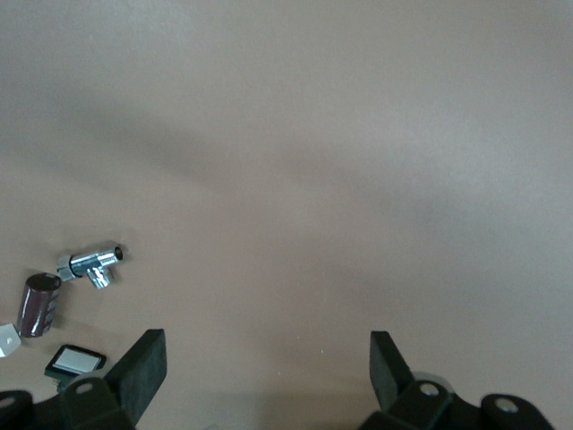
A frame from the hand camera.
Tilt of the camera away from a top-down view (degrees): 20
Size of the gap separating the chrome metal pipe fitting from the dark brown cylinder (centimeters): 1.5
